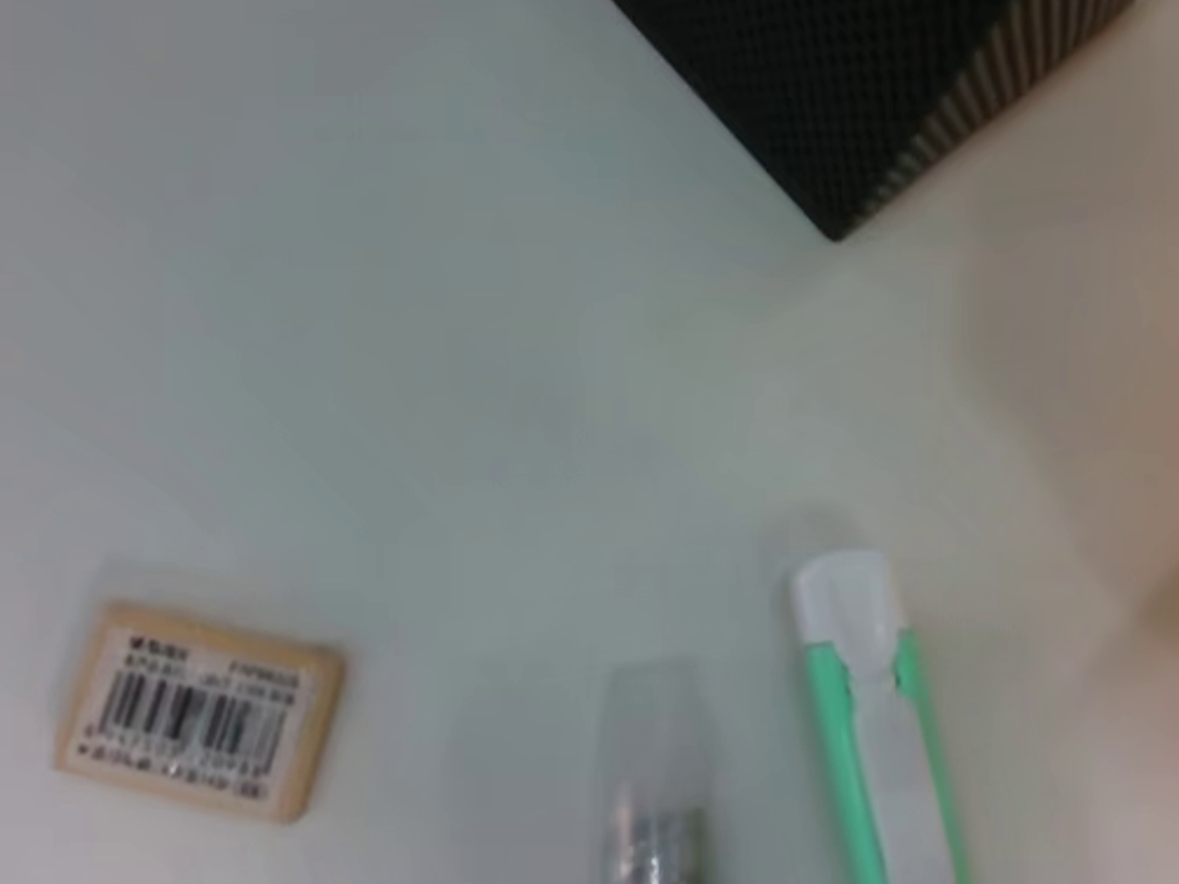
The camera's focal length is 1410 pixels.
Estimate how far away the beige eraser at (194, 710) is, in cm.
18.3
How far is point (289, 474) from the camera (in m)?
0.20
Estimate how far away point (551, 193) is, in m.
0.22
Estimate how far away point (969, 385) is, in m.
0.22
